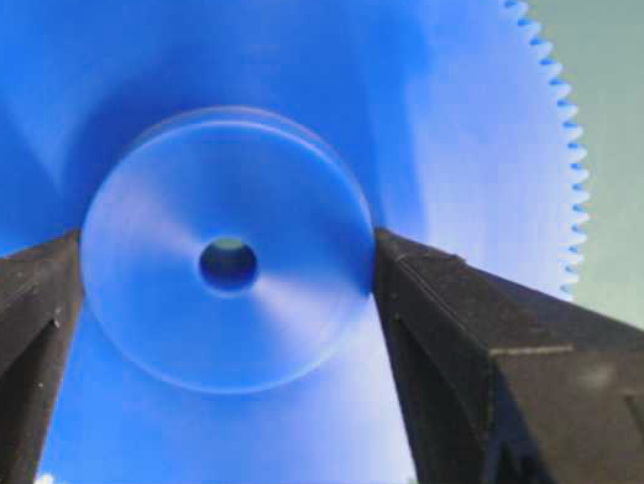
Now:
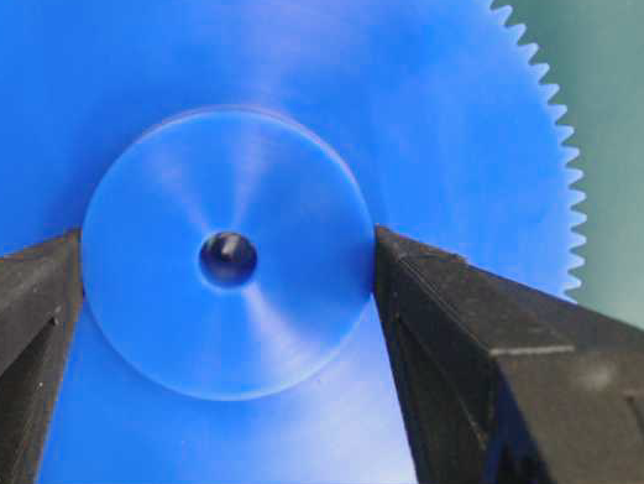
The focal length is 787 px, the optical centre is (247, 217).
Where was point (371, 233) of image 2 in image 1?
moved
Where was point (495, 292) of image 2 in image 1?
on the gripper
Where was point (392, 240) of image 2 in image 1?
moved
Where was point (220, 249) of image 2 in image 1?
moved
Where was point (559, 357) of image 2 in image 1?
on the gripper
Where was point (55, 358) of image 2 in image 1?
on the gripper
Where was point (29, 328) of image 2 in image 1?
on the gripper
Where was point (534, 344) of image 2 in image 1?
on the gripper
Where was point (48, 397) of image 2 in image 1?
on the gripper
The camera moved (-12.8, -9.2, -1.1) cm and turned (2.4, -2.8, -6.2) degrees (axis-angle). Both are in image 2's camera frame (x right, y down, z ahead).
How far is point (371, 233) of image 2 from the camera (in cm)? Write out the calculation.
In image 1: it moved, so can't triangulate
Depth by eye ~ 16.1 cm
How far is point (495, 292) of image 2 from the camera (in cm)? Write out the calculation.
In image 1: it moves with the camera, so can't triangulate
Depth by eye ~ 12.0 cm
